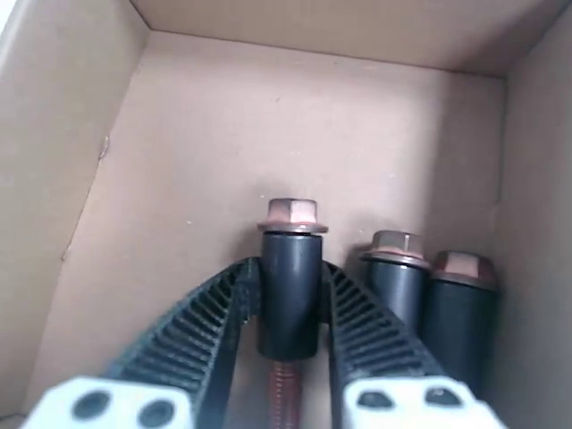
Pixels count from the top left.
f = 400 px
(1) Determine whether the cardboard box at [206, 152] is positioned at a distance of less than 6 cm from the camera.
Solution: Nope.
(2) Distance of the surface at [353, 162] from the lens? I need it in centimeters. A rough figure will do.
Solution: 14
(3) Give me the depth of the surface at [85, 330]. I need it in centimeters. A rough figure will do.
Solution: 14
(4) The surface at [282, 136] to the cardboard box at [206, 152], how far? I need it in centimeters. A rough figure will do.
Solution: 3
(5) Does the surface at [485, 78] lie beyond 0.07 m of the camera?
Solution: Yep.
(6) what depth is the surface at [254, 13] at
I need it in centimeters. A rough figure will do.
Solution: 14
